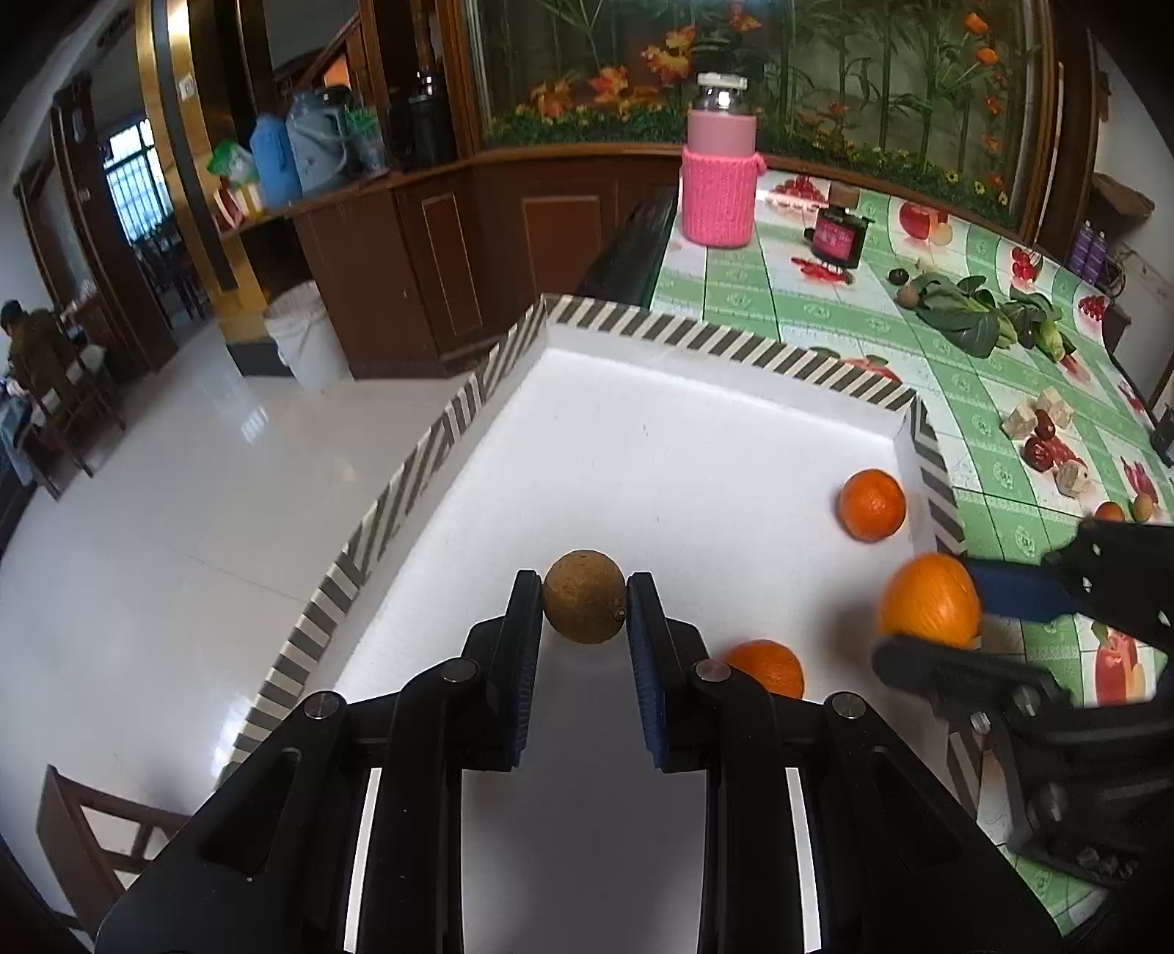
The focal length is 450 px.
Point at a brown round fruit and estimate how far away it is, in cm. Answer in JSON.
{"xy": [585, 597], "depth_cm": 11.2}
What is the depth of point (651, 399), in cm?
23.6
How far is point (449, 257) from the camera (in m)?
1.243
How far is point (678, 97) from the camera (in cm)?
88.1
